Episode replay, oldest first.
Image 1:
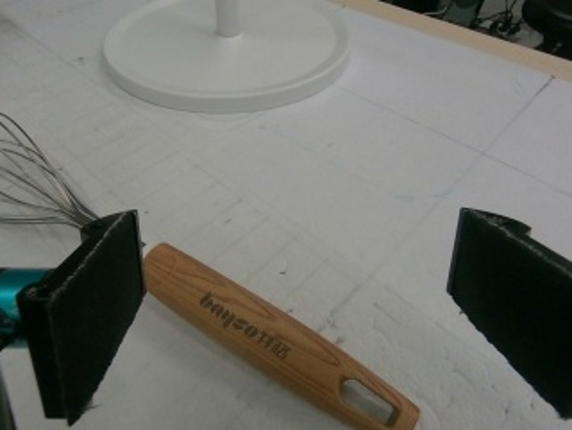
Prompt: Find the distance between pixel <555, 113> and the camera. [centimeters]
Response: 26.9 centimeters.

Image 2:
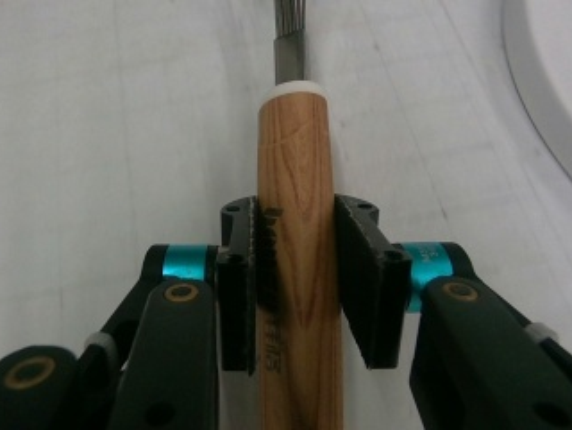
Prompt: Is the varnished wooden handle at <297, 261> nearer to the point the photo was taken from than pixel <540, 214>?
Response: Yes.

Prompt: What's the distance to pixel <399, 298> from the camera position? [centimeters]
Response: 7.0 centimeters.

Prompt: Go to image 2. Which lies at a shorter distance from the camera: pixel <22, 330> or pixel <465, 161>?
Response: Pixel <22, 330>.

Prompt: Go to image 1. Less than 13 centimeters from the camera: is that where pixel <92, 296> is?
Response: Yes.

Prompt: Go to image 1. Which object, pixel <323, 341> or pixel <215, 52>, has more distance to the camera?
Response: Pixel <215, 52>.

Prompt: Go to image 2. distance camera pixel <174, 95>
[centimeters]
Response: 13.5 centimeters.

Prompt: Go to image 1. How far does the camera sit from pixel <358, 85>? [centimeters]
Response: 29.5 centimeters.

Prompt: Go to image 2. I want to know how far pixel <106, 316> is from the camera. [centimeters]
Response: 10.7 centimeters.

